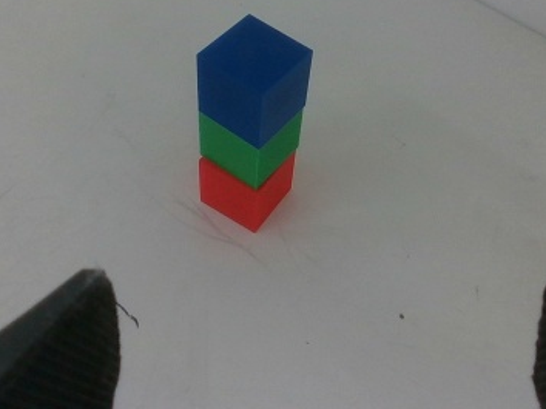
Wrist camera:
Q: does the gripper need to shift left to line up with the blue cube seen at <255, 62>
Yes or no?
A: yes
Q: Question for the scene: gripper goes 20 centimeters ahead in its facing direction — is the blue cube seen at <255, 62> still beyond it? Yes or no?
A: yes
